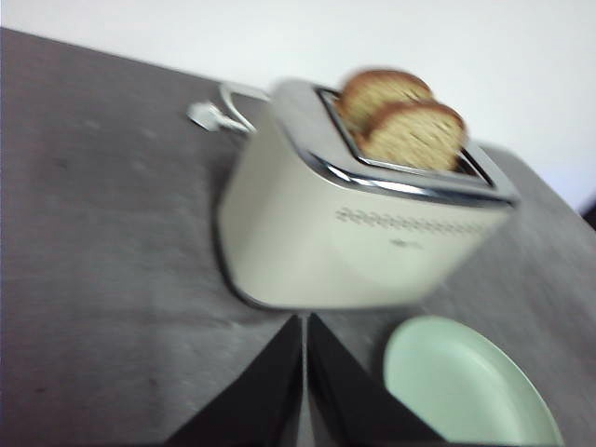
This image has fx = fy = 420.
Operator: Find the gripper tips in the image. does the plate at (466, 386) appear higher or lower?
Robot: Lower
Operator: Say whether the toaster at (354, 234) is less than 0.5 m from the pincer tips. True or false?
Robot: True
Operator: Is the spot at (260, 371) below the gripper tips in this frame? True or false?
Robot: True
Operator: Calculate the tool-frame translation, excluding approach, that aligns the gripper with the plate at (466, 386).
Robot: Right by 0.173 m, down by 0.255 m
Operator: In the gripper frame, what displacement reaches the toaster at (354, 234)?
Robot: Right by 0.039 m, down by 0.058 m, forward by 0.215 m
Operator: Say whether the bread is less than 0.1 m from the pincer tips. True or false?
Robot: False
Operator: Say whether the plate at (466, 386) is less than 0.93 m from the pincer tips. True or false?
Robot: True
